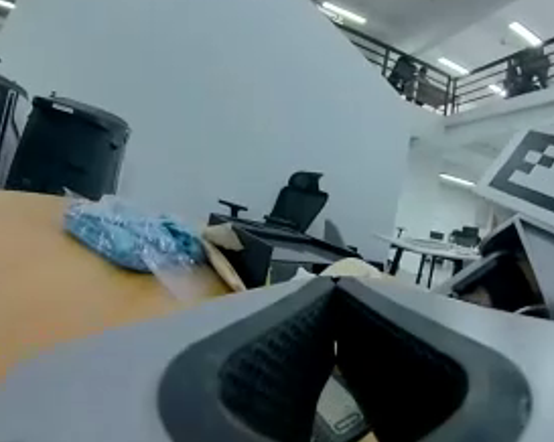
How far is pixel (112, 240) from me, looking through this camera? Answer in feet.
1.4
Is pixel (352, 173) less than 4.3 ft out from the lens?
no
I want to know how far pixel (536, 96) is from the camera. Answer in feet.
9.2
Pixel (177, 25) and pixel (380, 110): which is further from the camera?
pixel (380, 110)
